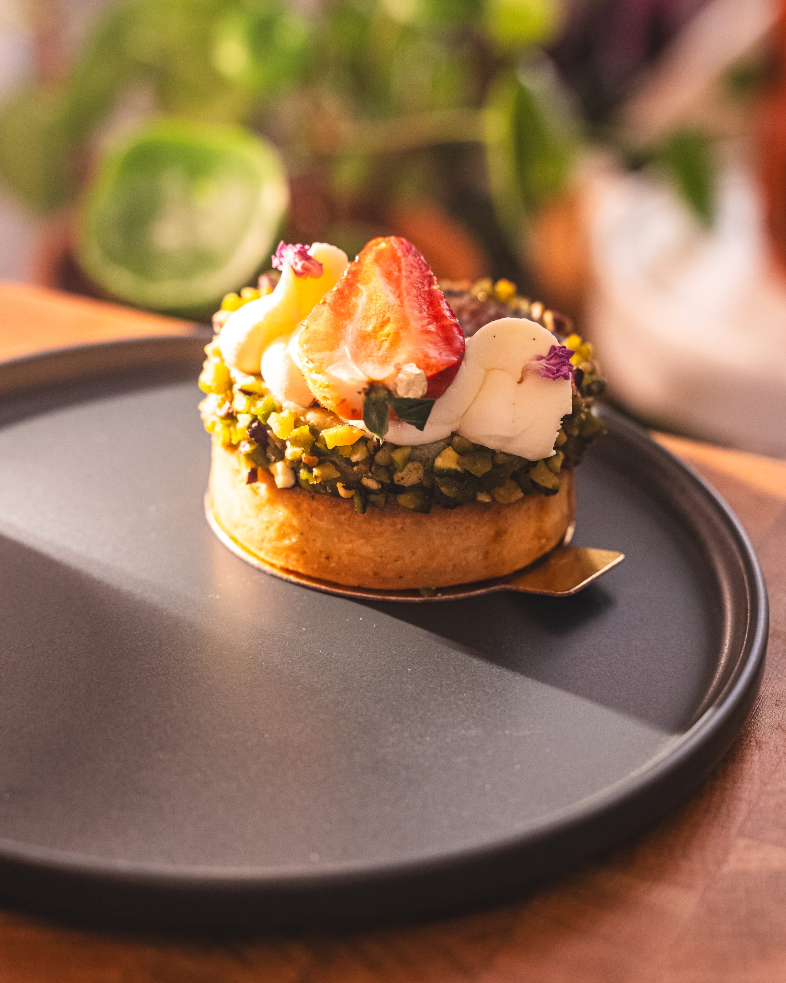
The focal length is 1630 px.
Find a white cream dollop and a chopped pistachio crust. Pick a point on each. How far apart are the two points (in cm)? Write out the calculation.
White cream dollop: at (497, 394), depth ~ 32.5 cm
Chopped pistachio crust: at (388, 463), depth ~ 33.0 cm
Difference across the image ~ 2.6 cm
Depth difference = 33.0 - 32.5 = 0.5 cm
Distance = sqrt(difference across the image**2 + depth difference**2) = sqrt(2.6**2 + 0.5**2) = 2.6 cm
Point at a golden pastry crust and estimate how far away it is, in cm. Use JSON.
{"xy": [383, 533], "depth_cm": 34.0}
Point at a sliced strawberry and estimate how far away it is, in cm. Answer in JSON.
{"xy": [379, 328], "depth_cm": 32.2}
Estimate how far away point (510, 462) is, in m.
0.33
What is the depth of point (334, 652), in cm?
32.6
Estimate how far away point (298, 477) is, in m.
0.34
